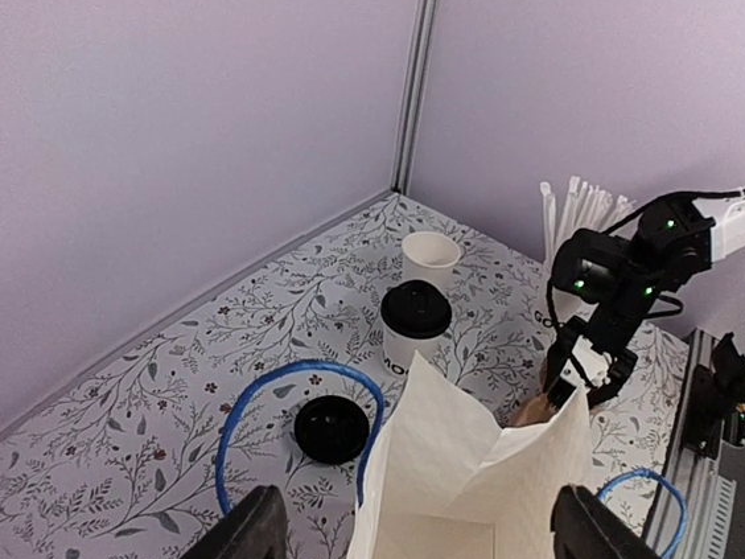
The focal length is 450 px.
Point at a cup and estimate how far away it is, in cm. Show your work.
Location: (415, 308)
Edge pixels: (383, 329), (447, 325)
Size in the image = sqrt((447 - 383)^2 + (329 - 325)^2) = 64 px
Actual size: about 7.8 cm
Distance from the camera = focal length * actual size / size in the image = 450 * 7.8 / 64 = 54.8 cm
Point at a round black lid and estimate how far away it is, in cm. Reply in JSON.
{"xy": [330, 427], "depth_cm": 52.2}
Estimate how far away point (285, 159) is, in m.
0.707
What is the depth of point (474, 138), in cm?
89.6
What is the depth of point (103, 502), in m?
0.386
